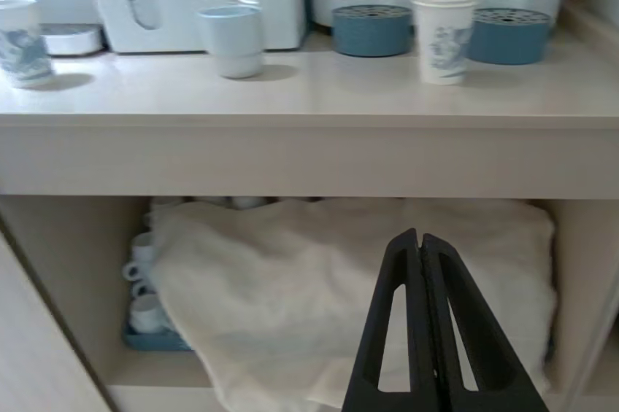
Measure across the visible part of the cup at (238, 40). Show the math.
True span ≈ 7.3 cm
Edges: (203, 45), (263, 38)
Span in pixels = √((263 − 203)² + (45 − 38)²) = 60 px
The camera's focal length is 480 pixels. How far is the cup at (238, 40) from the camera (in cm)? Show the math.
Distance from the camera = focal length × true span ÷ span in pixels = 480 × 7.3 ÷ 60 = 58.4 cm
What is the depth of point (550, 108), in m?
0.522
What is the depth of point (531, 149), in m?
0.530
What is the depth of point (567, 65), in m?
0.642
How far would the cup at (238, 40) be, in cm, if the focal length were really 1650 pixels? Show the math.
Distance from the camera = focal length × true span ÷ span in pixels = 1650 × 7.3 ÷ 60 = 200.8 cm
